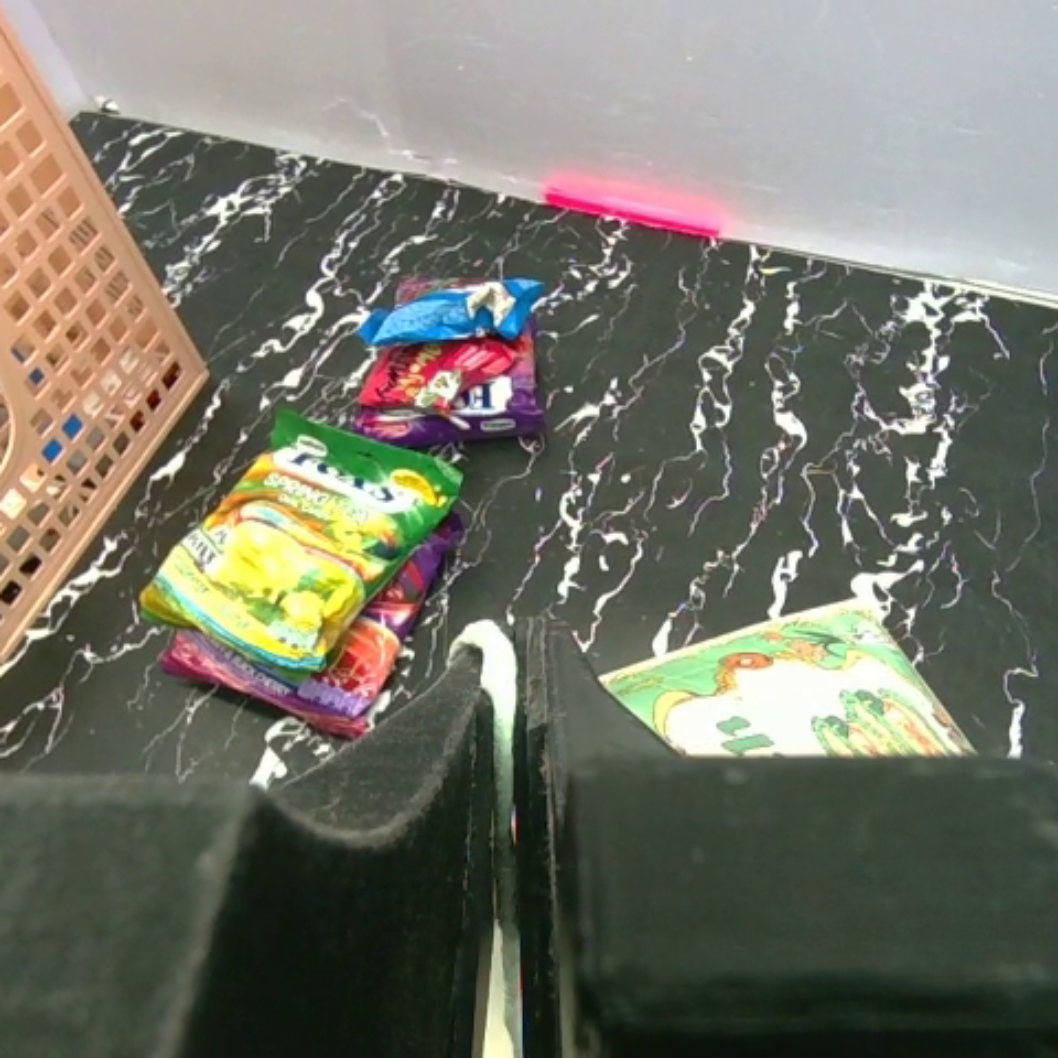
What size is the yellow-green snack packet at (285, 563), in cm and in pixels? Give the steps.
Physical size ~ 15.0 cm
Edges: (224, 643), (377, 444)
Apparent size = sqrt((377 - 224)**2 + (643 - 444)**2) = 251 px
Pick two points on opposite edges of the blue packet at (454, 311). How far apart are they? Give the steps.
Physical size ~ 11.2 cm
Edges: (368, 316), (533, 307)
Apparent size = sqrt((533 - 368)**2 + (316 - 307)**2) = 165 px
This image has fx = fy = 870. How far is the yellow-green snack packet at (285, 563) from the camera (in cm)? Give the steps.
Depth = focal length * physical size / apparent size = 870 * 15.0 / 251 = 52.0 cm
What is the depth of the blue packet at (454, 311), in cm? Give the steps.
Depth = focal length * physical size / apparent size = 870 * 11.2 / 165 = 59.1 cm
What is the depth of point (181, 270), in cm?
73.1
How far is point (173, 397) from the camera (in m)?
0.631
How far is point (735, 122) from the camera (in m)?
0.653
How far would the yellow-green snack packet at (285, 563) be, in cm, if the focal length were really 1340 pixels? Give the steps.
Depth = focal length * physical size / apparent size = 1340 * 15.0 / 251 = 80.1 cm
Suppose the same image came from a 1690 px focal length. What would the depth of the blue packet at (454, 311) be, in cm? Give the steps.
Depth = focal length * physical size / apparent size = 1690 * 11.2 / 165 = 114.7 cm
